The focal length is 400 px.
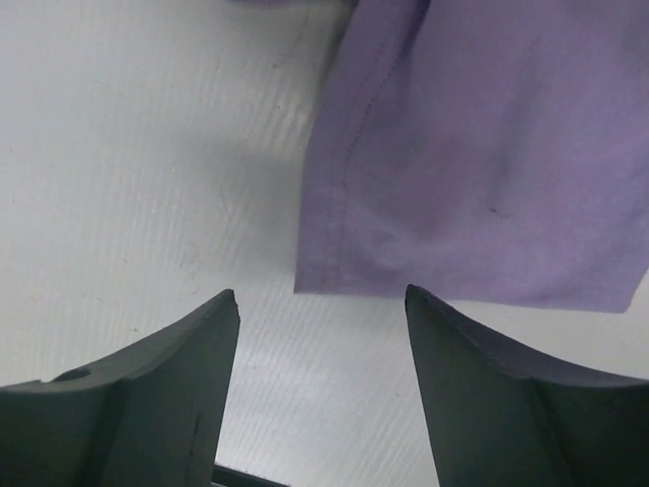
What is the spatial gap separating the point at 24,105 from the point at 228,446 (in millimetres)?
188

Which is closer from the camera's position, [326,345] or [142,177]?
[142,177]

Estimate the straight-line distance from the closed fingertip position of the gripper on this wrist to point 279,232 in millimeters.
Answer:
38

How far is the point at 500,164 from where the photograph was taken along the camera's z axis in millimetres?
143

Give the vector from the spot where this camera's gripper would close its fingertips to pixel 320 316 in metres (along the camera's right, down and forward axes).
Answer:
(-0.001, 0.015, 0.037)

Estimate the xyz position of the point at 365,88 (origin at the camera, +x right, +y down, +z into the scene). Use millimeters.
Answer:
(14, -54, 136)

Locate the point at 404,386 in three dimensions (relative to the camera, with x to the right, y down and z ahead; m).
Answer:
(0.040, 0.070, 0.200)

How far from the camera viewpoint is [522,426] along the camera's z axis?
0.06 m

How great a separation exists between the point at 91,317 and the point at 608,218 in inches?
9.07

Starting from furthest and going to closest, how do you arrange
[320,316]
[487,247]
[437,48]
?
1. [320,316]
2. [487,247]
3. [437,48]

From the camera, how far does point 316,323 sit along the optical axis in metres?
0.19

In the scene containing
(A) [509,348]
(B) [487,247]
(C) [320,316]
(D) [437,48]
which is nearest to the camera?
(A) [509,348]

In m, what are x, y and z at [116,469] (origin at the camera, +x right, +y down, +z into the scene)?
(-0.035, 0.037, 0.065)

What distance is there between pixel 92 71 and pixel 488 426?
0.581 ft

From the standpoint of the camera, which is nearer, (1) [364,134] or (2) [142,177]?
(1) [364,134]

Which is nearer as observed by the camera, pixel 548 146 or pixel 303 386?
pixel 548 146

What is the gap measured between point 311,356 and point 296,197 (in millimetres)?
80

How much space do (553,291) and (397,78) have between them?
11.3 cm

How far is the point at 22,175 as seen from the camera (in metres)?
0.17

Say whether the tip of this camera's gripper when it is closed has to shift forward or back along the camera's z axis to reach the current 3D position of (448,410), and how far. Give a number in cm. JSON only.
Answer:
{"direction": "back", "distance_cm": 4.9}

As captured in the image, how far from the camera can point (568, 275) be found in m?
0.17

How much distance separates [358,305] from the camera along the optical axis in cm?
18.4

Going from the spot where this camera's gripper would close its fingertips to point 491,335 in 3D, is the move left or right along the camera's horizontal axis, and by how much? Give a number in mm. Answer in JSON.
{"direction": "right", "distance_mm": 41}

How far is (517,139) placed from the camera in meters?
0.14

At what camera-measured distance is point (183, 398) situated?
9.1 centimetres

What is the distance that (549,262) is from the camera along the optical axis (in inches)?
6.42

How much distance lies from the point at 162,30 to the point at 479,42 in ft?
0.37
